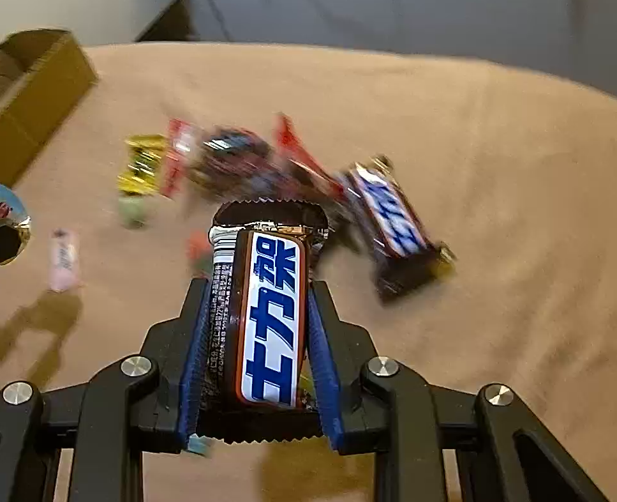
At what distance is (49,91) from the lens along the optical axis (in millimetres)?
272

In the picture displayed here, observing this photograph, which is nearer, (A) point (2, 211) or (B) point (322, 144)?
(A) point (2, 211)

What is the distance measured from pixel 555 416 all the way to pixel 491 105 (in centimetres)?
19.7

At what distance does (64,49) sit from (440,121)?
12.65 inches

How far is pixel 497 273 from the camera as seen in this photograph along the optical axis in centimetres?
19.0

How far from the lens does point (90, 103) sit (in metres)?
0.306

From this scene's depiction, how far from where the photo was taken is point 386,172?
0.684 feet

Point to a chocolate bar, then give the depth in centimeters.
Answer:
(268, 312), 10.3 centimeters

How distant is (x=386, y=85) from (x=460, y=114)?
0.058m

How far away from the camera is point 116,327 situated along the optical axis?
0.674ft

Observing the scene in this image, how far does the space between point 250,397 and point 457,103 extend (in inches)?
9.24

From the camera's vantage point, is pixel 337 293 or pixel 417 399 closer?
pixel 417 399

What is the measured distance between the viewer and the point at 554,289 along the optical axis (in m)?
0.179

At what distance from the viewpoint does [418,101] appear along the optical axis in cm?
25.0

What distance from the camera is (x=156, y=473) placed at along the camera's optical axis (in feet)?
0.541

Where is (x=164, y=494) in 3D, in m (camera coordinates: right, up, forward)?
(-0.065, -0.124, 0.160)

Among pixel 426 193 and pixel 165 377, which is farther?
pixel 426 193

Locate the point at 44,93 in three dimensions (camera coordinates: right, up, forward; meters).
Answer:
(-0.230, 0.132, 0.267)
